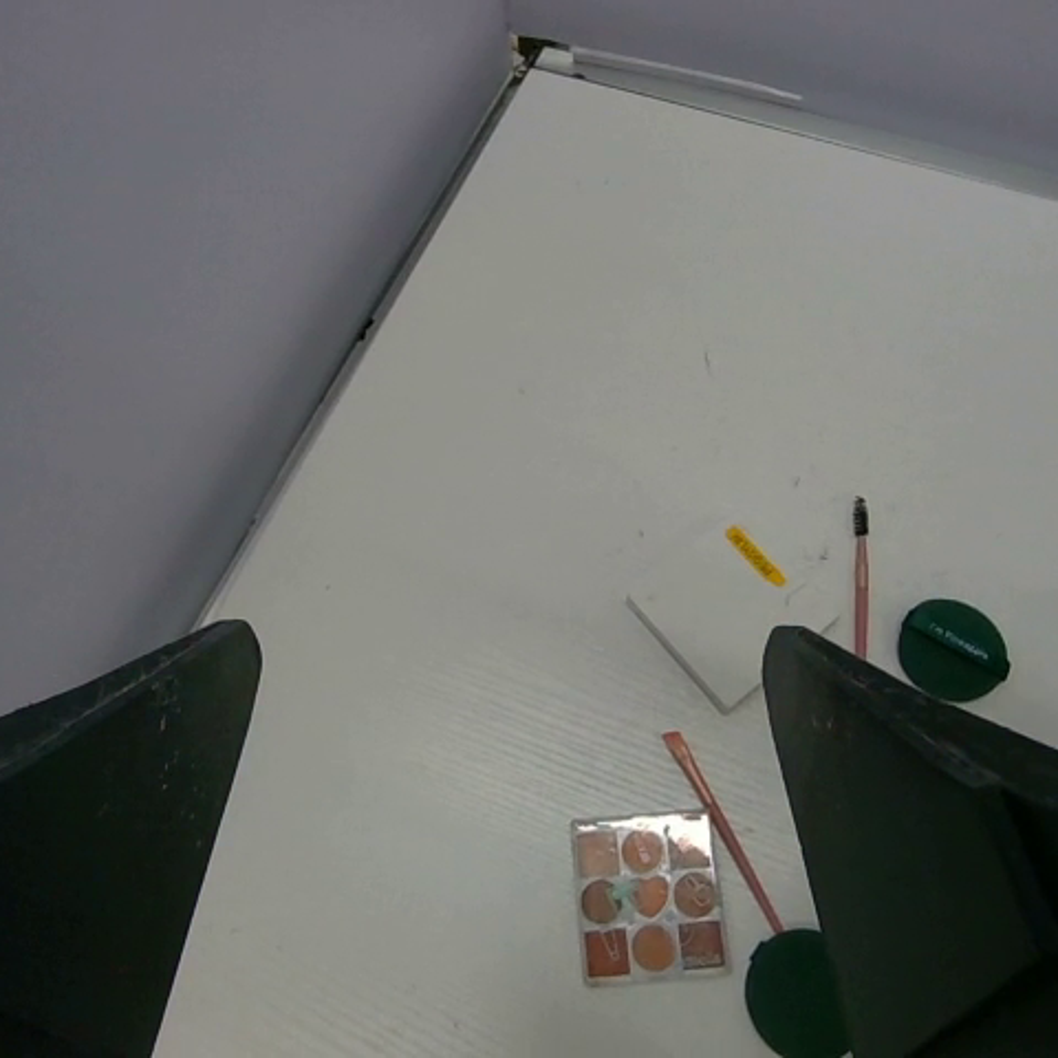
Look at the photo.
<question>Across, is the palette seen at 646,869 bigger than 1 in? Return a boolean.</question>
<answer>True</answer>
